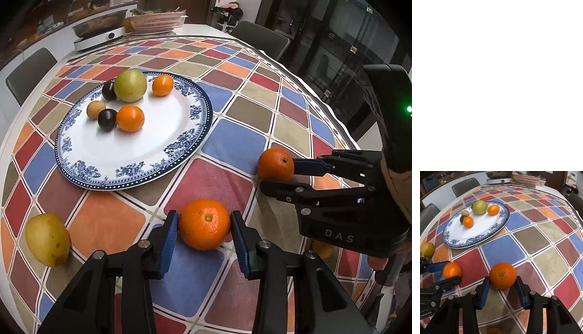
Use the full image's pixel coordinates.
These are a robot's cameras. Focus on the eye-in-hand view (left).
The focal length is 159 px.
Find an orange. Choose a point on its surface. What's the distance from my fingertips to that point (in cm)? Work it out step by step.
Where the fingertips would meet: pixel (203, 216), depth ≈ 13.1 cm
Orange: pixel (204, 223), depth ≈ 10.2 cm
Forward = object depth - fingertip depth = 10.2 - 13.1 = -2.9 cm
Right of the fingertips ≈ 0.0 cm
Down from the fingertips ≈ -0.2 cm
Straight-line distance = √(forward² + right² + down²) = √((-2.9)² + 0.0² + (-0.2)²) = 2.9 cm
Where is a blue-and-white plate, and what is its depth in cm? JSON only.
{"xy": [159, 143], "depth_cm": 16.2}
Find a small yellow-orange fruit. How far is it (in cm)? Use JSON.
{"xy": [321, 249], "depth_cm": 11.5}
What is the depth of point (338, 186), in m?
0.18
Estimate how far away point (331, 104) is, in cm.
87.7
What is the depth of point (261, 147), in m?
0.19
